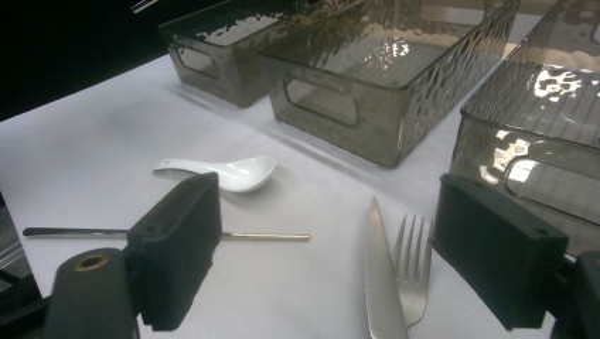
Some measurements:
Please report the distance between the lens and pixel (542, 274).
0.066 metres

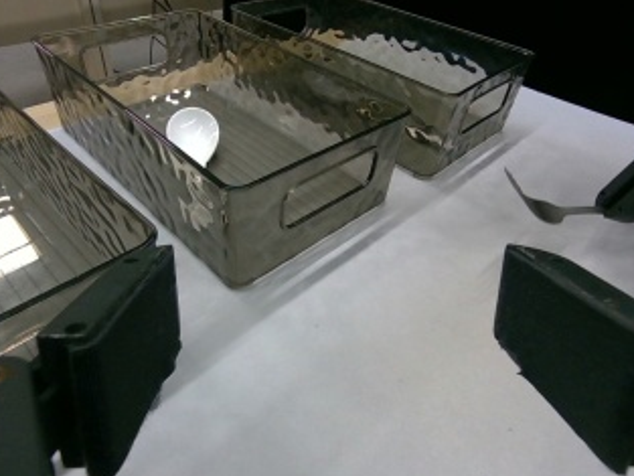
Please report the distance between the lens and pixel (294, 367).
0.231 metres

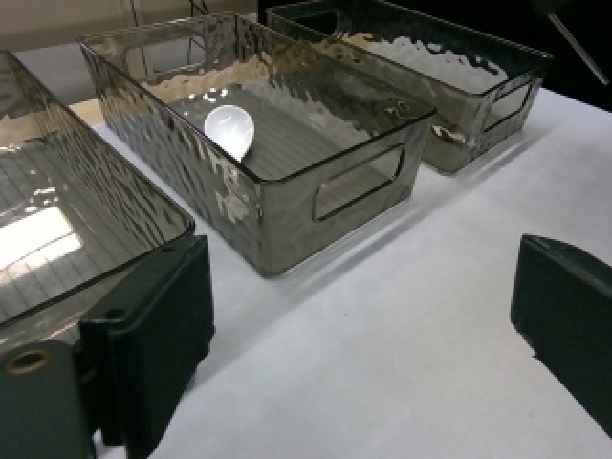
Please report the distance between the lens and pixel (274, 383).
0.216 metres

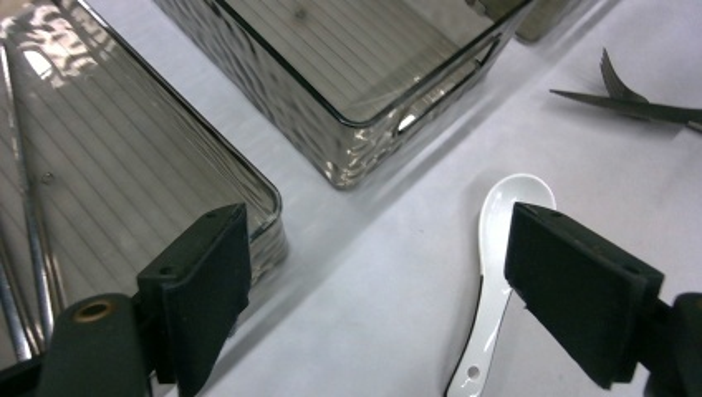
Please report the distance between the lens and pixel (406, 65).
0.261 metres

